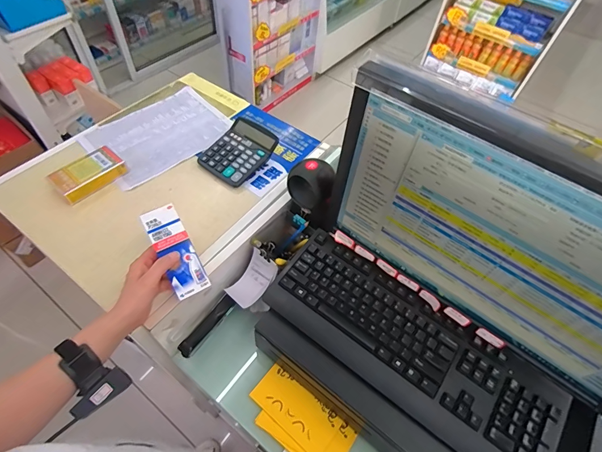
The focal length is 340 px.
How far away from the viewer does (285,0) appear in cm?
189.4

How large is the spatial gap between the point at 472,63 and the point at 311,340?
7.288 feet

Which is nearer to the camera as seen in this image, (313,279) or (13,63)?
(313,279)

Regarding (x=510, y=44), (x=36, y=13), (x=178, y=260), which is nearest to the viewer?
(x=178, y=260)

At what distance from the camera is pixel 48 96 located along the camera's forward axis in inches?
50.87

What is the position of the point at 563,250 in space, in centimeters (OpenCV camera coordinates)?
(26.6, 2.5, 35.2)

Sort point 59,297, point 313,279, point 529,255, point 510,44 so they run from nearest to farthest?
point 529,255, point 313,279, point 59,297, point 510,44

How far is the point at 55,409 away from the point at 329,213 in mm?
458

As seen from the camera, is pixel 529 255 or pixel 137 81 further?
pixel 137 81

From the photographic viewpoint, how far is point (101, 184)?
64.7 centimetres

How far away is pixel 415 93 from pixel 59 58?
152.0cm

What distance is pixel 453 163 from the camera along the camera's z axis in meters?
0.371

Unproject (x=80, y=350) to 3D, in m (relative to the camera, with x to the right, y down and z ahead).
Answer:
(-0.280, 0.158, 0.425)

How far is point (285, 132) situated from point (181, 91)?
28.6cm

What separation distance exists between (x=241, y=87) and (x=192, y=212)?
1.601 metres

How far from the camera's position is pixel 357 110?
0.405 metres

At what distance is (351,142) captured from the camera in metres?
0.444

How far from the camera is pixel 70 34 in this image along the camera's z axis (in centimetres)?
181.5

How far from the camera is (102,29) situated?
2.293 metres

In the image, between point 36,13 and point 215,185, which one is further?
point 36,13

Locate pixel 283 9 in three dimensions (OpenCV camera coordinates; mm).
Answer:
(-99, -1226, 1925)

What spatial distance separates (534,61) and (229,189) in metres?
2.113

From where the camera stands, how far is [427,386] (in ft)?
1.610
